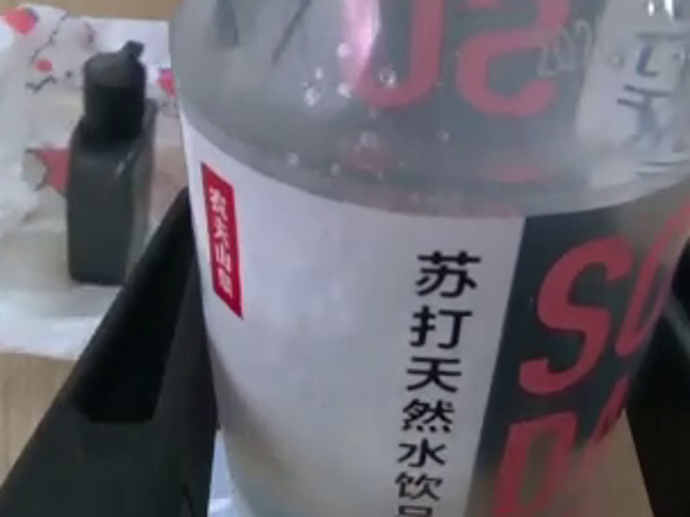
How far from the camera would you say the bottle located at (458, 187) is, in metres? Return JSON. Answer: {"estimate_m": 0.065}
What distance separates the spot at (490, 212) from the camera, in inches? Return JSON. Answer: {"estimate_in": 2.6}
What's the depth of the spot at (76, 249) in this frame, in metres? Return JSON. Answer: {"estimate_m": 0.419}
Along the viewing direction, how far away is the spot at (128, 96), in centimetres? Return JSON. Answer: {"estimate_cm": 37.2}
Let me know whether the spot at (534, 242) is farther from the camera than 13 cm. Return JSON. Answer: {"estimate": false}
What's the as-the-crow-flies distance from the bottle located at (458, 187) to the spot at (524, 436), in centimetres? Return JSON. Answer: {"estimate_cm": 3.5}
